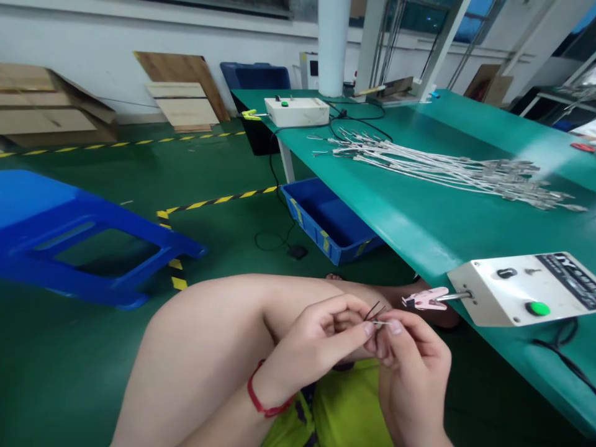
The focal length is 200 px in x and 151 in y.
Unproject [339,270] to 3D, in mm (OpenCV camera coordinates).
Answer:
(210, 321, 985)

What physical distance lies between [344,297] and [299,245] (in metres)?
0.881

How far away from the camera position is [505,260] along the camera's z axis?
0.607 ft

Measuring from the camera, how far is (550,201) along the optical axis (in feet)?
0.993

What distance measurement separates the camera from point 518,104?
124.7cm

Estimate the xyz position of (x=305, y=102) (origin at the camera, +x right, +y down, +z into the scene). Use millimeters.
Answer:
(25, -444, 555)

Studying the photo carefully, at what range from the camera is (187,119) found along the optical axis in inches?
77.06

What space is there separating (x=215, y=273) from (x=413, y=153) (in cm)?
107.0

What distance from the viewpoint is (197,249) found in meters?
1.169

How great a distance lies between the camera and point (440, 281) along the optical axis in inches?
9.05

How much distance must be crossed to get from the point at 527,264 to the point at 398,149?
430mm

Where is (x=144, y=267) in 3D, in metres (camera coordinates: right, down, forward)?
(-0.582, 0.232, 0.979)

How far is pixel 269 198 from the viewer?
4.431ft

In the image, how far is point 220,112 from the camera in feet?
6.603

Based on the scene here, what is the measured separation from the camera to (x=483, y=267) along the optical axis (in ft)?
0.600
